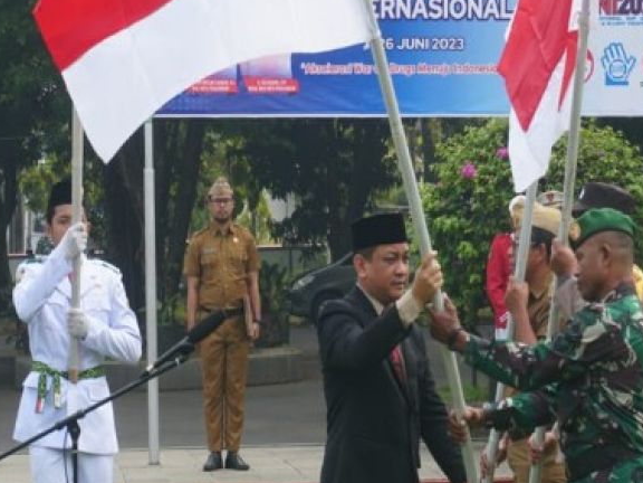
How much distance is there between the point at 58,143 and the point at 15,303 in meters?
27.9

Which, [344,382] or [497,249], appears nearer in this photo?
[344,382]

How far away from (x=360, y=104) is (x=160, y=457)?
340 cm

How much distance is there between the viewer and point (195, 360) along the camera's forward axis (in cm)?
2560

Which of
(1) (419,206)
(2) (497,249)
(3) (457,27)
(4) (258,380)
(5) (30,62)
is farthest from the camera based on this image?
(5) (30,62)

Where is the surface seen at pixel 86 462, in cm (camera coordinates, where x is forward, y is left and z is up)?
(926, 111, -104)

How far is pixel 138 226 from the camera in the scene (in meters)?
29.9

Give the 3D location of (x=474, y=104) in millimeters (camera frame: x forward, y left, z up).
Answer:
(15863, -1239, 1104)

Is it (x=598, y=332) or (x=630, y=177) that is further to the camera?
(x=630, y=177)

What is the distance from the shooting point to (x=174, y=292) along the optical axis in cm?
3213

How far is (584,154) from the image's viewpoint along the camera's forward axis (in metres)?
16.9

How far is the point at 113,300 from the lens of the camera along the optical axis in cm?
939

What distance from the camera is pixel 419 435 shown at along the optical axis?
24.8 feet

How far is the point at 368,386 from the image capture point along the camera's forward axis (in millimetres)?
7207

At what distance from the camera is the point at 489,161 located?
57.1 feet

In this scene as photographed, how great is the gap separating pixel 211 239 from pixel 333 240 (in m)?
22.4

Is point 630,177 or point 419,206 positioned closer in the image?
point 419,206

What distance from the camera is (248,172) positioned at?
42.1 meters

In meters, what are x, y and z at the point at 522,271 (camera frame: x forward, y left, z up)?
(7.42, -0.76, -0.11)

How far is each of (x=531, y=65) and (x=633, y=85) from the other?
870cm

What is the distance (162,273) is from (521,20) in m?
24.3

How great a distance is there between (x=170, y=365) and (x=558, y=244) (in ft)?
5.04

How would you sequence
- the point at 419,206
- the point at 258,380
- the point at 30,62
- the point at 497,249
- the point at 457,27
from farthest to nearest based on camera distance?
1. the point at 30,62
2. the point at 258,380
3. the point at 457,27
4. the point at 497,249
5. the point at 419,206
